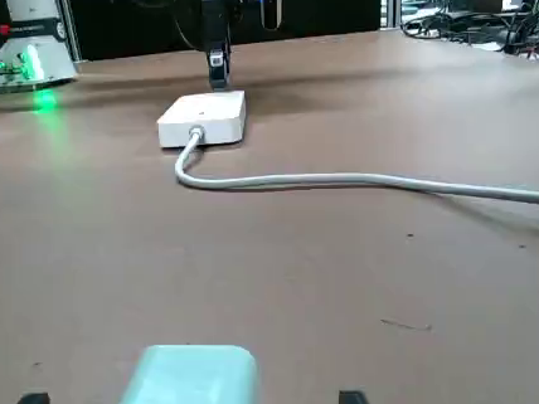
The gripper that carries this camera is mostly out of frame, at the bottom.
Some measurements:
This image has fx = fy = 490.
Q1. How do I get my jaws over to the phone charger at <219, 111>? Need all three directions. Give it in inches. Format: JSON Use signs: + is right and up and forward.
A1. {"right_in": 0, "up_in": 5, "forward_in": 15}

